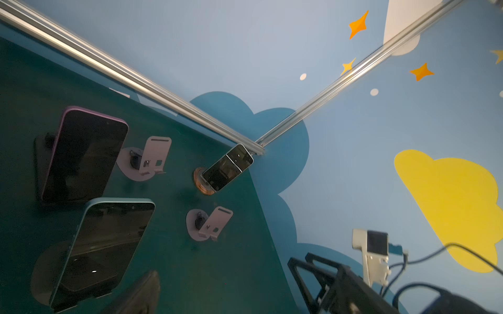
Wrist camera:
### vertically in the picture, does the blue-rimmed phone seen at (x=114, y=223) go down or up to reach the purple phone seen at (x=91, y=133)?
Up

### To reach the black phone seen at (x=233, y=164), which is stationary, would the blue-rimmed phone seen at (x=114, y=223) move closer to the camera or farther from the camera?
Farther

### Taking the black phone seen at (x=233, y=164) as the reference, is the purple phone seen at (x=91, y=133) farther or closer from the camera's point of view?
Closer

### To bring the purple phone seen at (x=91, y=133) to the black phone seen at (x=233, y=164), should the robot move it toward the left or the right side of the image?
Right

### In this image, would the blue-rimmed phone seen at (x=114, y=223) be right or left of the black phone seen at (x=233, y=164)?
Left

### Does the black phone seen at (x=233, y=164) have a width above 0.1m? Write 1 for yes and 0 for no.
0

